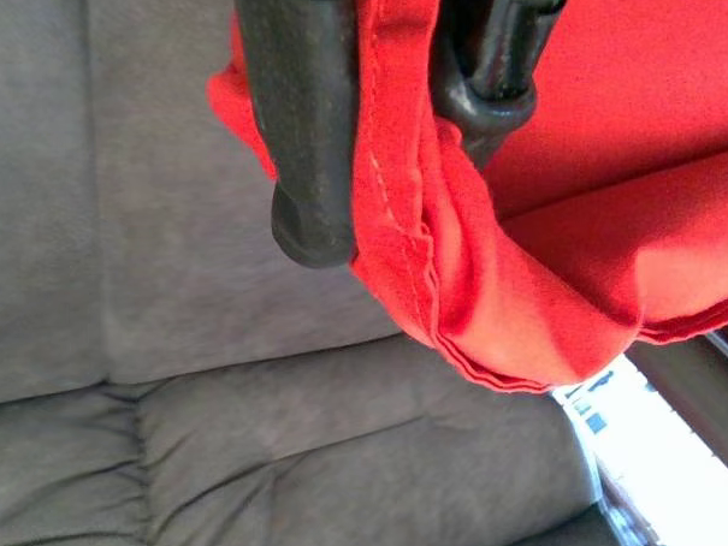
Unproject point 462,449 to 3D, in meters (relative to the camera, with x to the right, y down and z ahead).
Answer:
(0.139, 0.249, 0.667)

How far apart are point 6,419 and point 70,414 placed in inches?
2.24

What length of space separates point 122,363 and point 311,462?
254 mm

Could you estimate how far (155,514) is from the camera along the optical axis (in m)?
0.527

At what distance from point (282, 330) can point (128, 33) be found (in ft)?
1.170

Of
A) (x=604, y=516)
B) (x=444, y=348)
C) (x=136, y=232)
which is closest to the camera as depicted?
(x=444, y=348)

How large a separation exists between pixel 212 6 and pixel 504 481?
2.208ft

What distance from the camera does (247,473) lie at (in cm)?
56.8

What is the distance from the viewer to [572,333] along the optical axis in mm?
78

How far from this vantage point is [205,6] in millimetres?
303

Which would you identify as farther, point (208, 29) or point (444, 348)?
point (208, 29)

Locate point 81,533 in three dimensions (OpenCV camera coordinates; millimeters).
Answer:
(-293, 270, 486)

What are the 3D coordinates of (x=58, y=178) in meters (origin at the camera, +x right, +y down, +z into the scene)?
(-0.220, -0.068, 0.338)

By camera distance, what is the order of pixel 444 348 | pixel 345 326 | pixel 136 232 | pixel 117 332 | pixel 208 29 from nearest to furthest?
pixel 444 348, pixel 208 29, pixel 136 232, pixel 117 332, pixel 345 326

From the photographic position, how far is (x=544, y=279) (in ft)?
0.251

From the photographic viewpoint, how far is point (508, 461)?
2.258ft

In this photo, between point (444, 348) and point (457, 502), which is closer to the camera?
point (444, 348)

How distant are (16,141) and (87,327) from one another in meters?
0.211

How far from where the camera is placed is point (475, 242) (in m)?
0.065

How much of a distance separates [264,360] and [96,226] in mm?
296

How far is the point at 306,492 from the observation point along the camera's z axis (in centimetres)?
57.6

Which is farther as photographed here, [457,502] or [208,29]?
[457,502]

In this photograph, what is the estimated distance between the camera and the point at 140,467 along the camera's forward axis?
541mm
